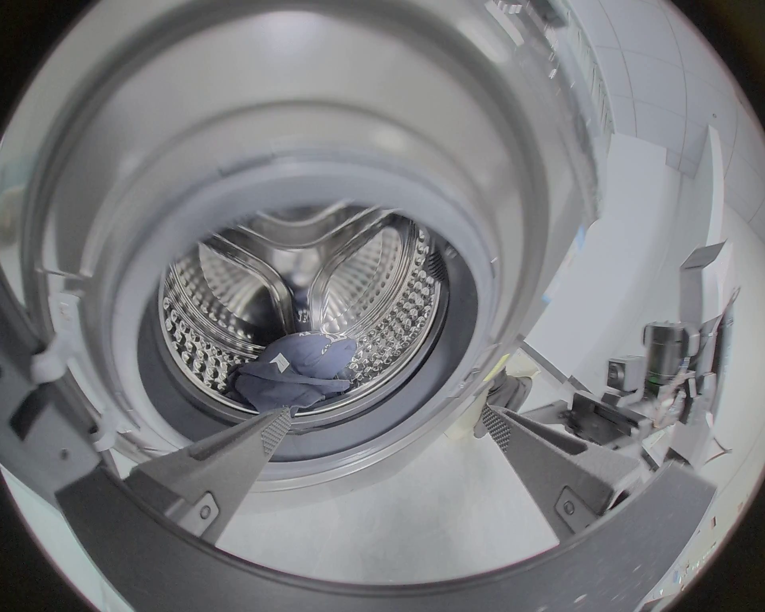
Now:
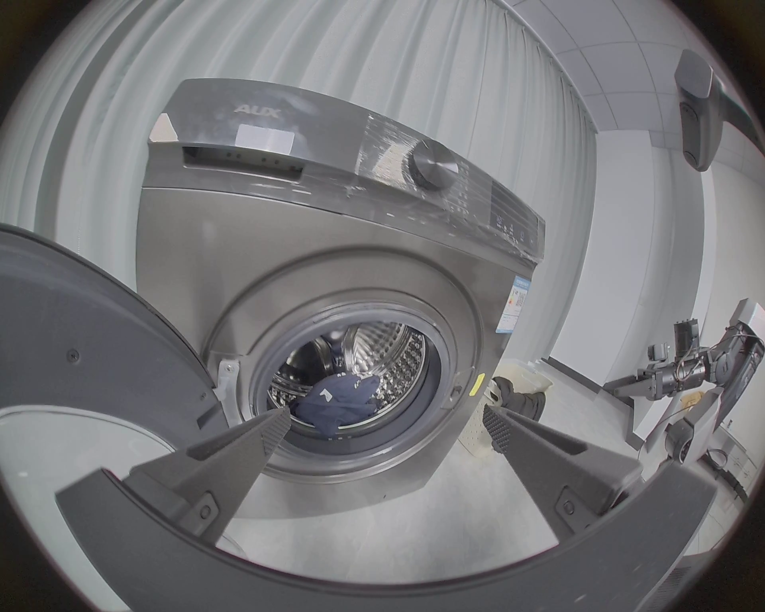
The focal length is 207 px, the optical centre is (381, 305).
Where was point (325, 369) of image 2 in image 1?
[284, 325]
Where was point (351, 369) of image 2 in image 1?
[318, 328]
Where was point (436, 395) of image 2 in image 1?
[451, 378]
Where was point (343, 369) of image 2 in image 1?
[308, 327]
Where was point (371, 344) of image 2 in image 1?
[349, 296]
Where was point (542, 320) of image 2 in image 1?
hidden
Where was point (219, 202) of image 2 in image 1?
out of view
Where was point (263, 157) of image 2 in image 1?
out of view
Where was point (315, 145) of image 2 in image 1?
out of view
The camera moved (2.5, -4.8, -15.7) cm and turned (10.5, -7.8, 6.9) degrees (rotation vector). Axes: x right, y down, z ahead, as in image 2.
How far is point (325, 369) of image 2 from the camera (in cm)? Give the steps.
In image 1: (284, 325)
Lens distortion: small
With the camera's turn undone = (284, 325) rotated by (-10.5, 7.8, -6.9) degrees = (319, 372)
Shift in x = 319 − 325 = -6 px, too small to triangulate
Estimated depth ≈ 58.9 cm
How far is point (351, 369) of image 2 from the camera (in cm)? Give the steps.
In image 1: (318, 328)
Lens distortion: small
With the camera's turn undone = (318, 328) rotated by (-10.5, 7.8, -6.9) degrees = (351, 372)
Shift in y = 372 − 369 = 3 px, too small to triangulate
Estimated depth ≈ 60.2 cm
